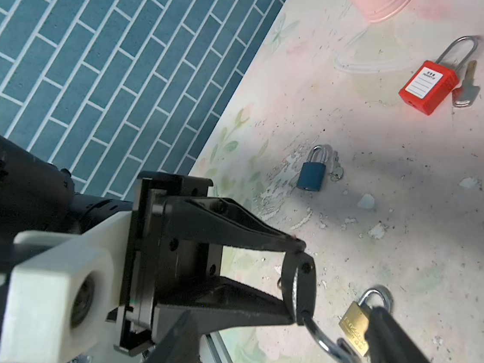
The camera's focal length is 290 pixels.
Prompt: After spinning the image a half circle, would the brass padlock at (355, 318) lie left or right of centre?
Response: left

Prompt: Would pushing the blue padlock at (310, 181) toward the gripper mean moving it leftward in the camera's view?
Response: yes

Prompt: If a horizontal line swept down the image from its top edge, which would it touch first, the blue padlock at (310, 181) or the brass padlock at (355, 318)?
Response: the blue padlock

